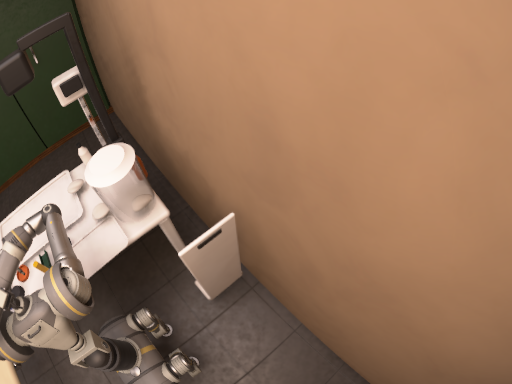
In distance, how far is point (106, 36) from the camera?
1.38 meters

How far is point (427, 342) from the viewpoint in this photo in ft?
1.94

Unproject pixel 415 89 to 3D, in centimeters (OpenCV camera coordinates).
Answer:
(23.5, -15.1, 30.1)

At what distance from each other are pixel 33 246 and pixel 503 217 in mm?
1912

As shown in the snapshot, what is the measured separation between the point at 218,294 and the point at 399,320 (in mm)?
1336

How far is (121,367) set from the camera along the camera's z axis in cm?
82.8

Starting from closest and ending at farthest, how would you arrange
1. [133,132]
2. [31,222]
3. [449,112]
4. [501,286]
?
[449,112] < [501,286] < [31,222] < [133,132]

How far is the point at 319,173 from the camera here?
598 mm

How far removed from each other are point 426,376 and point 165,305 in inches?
67.15

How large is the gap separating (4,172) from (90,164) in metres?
2.72

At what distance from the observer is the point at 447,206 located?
35.7 cm

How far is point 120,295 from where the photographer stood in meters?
1.69

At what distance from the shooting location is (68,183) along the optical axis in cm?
133.2

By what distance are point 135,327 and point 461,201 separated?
1.44m

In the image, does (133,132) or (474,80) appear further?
(133,132)

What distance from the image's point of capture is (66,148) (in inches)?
103.29

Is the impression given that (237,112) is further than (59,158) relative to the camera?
No

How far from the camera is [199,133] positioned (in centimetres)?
103.9

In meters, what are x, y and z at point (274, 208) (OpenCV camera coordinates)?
(0.066, 0.059, 0.901)

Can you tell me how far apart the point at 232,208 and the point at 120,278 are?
49.51 inches

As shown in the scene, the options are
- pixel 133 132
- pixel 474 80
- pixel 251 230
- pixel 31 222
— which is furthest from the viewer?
pixel 133 132

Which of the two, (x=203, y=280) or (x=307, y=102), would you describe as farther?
(x=203, y=280)

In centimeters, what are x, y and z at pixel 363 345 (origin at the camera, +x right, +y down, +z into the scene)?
(52.9, 75.5, 101.1)
